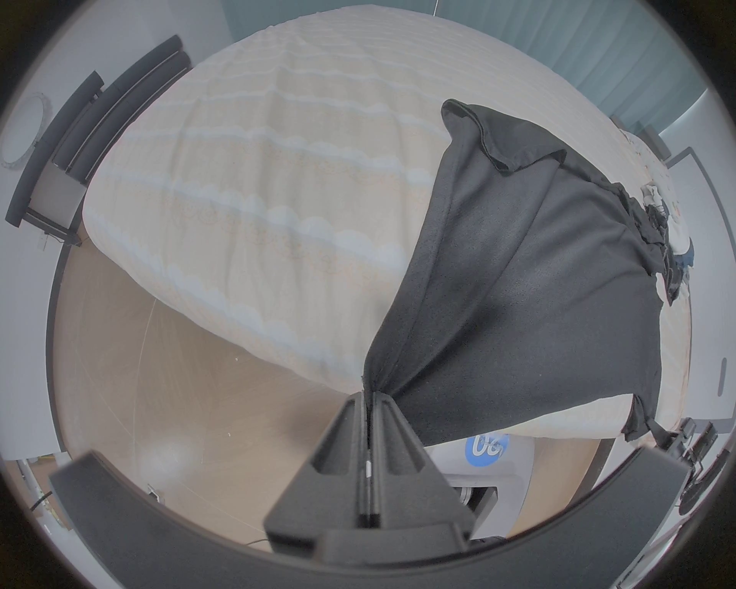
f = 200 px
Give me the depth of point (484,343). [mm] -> Approx. 132 mm.
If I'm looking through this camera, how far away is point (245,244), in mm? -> Approx. 127 mm.
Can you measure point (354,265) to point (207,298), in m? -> Approx. 0.114 m.
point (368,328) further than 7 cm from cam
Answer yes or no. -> Yes.
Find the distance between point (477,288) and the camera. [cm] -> Approx. 13.3 cm.
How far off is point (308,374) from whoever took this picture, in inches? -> Approx. 5.3 in.
